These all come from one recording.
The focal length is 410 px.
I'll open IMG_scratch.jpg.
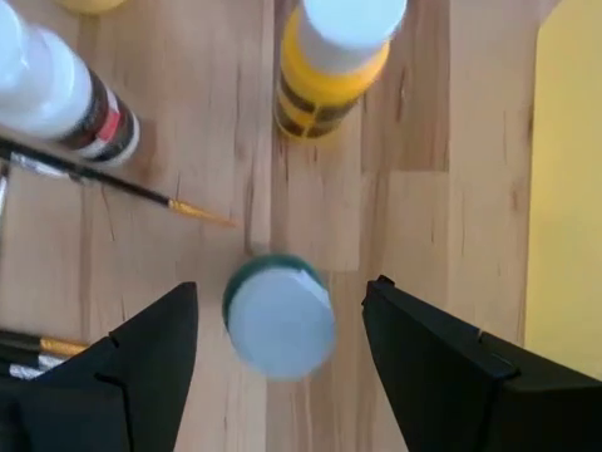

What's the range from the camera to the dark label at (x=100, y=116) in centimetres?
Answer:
About 15.3 cm.
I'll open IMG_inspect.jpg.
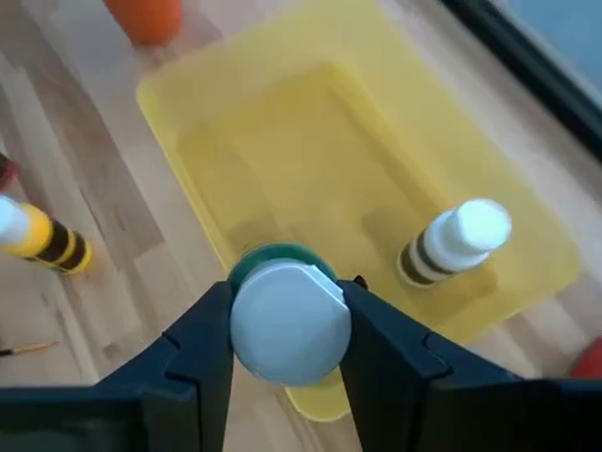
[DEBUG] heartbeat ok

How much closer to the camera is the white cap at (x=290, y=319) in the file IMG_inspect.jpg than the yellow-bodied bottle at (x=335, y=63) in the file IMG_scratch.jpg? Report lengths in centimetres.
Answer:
2.5 cm.
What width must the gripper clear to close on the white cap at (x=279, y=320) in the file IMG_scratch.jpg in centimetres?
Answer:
About 2.7 cm.
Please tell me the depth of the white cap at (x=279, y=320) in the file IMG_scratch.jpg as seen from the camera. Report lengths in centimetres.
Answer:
About 10.1 cm.
